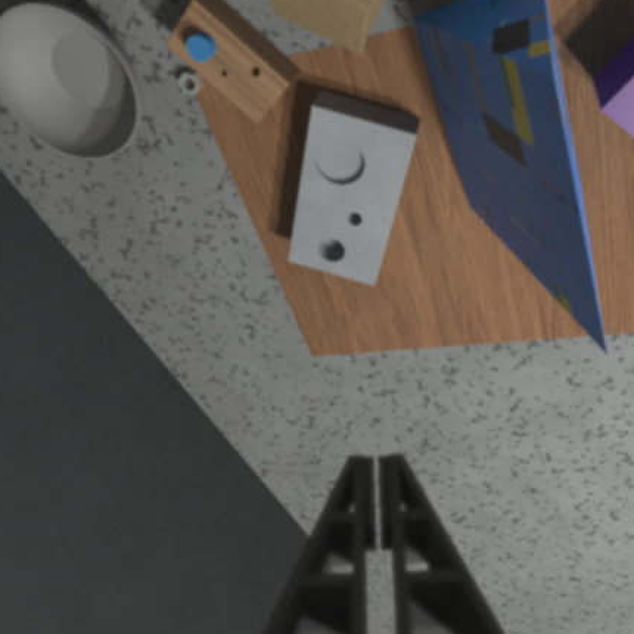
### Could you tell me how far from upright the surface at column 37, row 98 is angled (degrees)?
47

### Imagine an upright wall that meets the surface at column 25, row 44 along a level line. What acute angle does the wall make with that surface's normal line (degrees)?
40

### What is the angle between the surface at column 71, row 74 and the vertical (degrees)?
90

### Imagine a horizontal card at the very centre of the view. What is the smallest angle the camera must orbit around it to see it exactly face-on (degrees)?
44

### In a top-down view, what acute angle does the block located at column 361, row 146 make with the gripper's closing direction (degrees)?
77

